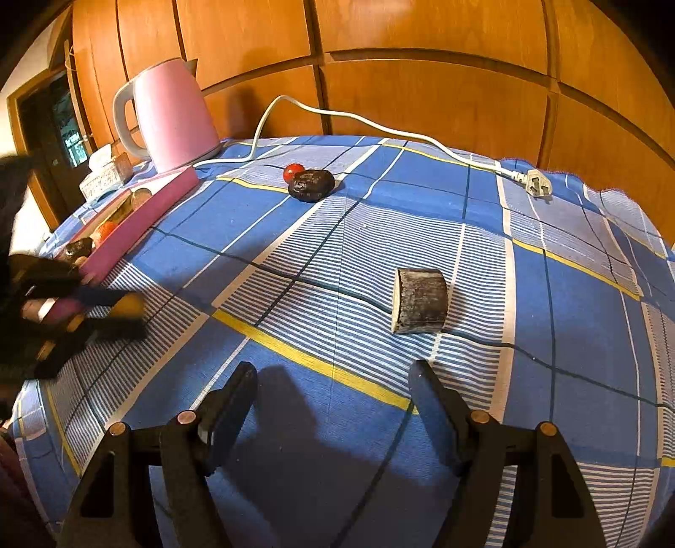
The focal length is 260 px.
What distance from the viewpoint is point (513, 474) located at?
0.234 feet

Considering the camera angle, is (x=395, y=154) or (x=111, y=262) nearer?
(x=111, y=262)

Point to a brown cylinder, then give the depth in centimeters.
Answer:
(420, 300), 11.5 centimeters

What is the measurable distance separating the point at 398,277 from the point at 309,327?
0.055 metres

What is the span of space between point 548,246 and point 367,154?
243 mm

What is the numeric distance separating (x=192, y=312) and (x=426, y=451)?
157 mm

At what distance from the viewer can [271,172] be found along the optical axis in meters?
0.297

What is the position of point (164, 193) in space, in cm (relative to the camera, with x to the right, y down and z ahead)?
(-20.8, -12.6, 25.6)

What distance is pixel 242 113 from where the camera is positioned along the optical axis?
449 millimetres

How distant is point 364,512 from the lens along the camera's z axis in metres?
0.074

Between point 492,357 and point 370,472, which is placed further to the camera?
point 492,357

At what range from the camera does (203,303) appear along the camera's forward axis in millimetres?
159

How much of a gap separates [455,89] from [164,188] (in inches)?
16.92

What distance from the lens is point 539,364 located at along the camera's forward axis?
10.4cm

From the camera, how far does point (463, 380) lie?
10.8 centimetres

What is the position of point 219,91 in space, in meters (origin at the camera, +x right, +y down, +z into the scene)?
(-0.261, -0.471, 0.422)

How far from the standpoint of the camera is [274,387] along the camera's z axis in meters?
0.117

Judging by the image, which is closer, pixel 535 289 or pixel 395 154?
pixel 535 289
